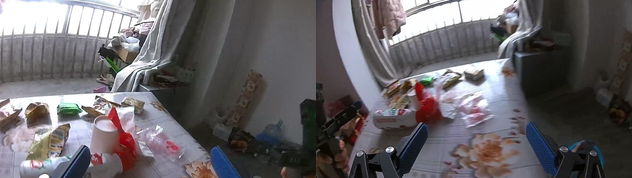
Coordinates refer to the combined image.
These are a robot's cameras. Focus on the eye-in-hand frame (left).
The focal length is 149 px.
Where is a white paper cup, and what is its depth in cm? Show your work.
Pixel: (105, 135)
Edge pixels: (91, 132), (119, 136)
Span in the image = sqrt((119 - 91)^2 + (136 - 132)^2) = 28 px
True span ≈ 5.2 cm
Distance from the camera = focal length * true span / span in the image = 149 * 5.2 / 28 = 27.7 cm
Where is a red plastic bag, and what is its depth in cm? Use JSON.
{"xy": [124, 142], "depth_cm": 27.3}
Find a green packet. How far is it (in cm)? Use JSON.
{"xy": [68, 108], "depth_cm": 37.8}
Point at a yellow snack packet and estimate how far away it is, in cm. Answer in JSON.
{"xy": [52, 142], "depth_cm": 26.1}
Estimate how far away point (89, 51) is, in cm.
181.4
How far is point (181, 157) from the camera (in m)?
0.363
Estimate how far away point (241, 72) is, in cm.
149.9
